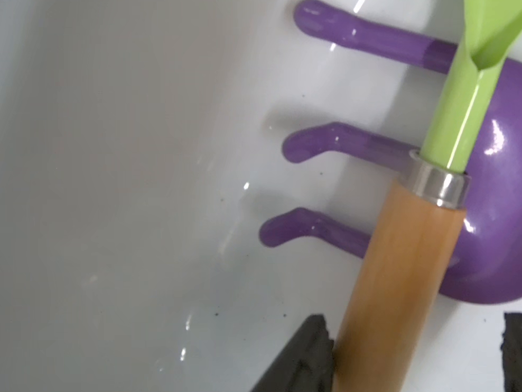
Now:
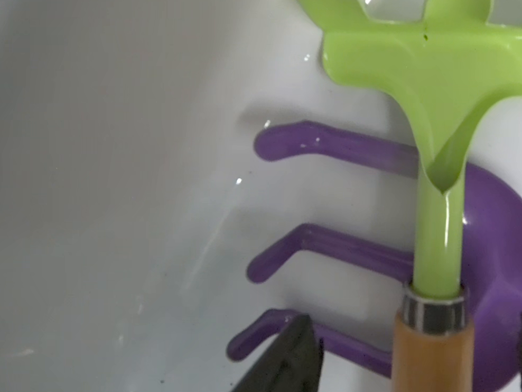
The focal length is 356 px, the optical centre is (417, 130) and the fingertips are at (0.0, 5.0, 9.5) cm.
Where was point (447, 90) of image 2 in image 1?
out of view
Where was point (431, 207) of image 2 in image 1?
[463, 81]
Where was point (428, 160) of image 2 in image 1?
[471, 40]
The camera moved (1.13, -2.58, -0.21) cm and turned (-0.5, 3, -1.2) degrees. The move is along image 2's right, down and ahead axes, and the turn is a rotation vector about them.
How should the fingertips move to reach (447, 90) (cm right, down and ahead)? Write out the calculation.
Match in image 1: out of view, so can't triangulate
Depth by eye ≈ 9.2 cm
Right of the camera = (x - centre x) · depth / focal length = (447 - 417) · 9.2 / 356 = 0.8 cm
Down from the camera = (y - centre y) · depth / focal length = (90 - 130) · 9.2 / 356 = -1.0 cm
From the fingertips = (right, down, depth) - fingertips = (0.8, -1.0, 9.2) - (0.0, 5.0, 9.5) = (0.8, -6.0, -0.3) cm
Between the fingers? no
